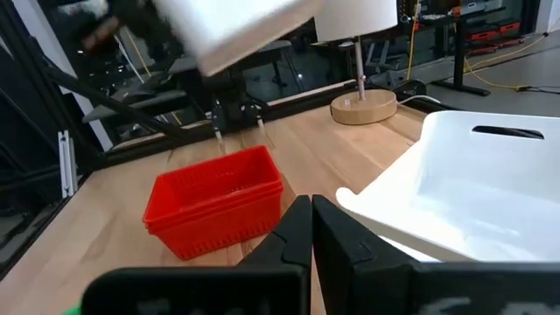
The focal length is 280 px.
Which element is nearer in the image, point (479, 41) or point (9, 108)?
point (9, 108)

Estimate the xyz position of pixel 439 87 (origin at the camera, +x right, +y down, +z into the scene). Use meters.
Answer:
(1.778, -0.809, 3.264)

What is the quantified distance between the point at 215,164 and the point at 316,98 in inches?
17.73

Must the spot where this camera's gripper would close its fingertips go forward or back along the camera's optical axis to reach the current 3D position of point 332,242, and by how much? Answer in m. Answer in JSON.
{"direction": "back", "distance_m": 0.035}

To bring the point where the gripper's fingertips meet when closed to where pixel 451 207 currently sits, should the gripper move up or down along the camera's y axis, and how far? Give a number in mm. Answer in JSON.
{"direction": "down", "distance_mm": 37}

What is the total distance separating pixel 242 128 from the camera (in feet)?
2.33

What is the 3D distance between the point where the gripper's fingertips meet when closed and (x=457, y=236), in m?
0.24

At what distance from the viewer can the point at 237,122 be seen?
707mm

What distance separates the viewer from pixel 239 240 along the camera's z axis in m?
0.34

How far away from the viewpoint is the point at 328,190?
0.41 m

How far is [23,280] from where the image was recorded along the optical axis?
35.9 centimetres

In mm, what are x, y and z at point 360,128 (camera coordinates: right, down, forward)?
(152, -60, 575)

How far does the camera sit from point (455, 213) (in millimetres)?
309

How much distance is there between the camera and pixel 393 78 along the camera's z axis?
347.5cm

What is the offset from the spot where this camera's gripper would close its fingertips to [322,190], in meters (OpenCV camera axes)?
(0.042, 0.028, 0.299)

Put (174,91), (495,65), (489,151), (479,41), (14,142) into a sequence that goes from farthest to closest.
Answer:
(479,41) > (495,65) > (14,142) > (174,91) > (489,151)

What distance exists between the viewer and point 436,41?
3.86 metres

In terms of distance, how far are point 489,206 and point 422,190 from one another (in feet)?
0.23

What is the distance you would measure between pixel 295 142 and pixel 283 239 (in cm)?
51.2

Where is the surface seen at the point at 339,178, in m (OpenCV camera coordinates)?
(0.081, 0.031, 0.426)

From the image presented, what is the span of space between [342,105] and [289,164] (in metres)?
0.21

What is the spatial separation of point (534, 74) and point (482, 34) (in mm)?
1529

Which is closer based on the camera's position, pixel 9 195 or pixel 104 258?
pixel 104 258

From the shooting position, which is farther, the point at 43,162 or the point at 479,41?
the point at 479,41

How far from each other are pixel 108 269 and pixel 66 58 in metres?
3.65

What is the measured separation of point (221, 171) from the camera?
402 mm

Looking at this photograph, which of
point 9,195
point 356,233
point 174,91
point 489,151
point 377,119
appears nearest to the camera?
point 356,233
